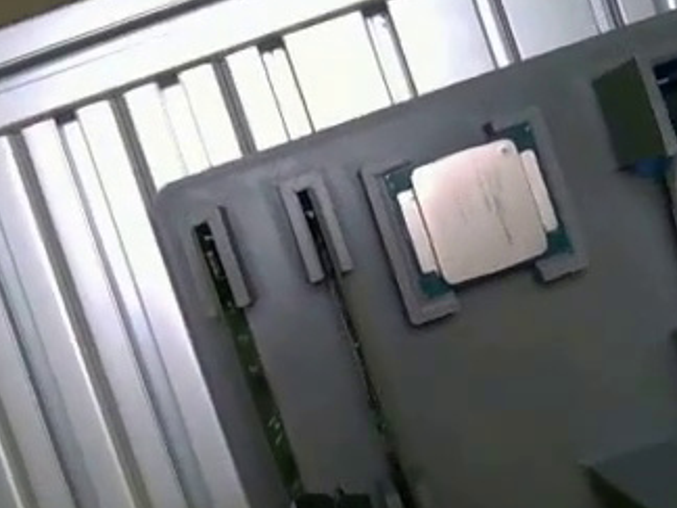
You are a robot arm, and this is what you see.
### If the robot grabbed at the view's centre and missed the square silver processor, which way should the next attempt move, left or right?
right

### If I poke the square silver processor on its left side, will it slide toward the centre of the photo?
no

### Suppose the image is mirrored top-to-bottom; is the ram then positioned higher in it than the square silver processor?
yes

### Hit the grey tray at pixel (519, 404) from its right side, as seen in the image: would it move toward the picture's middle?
yes

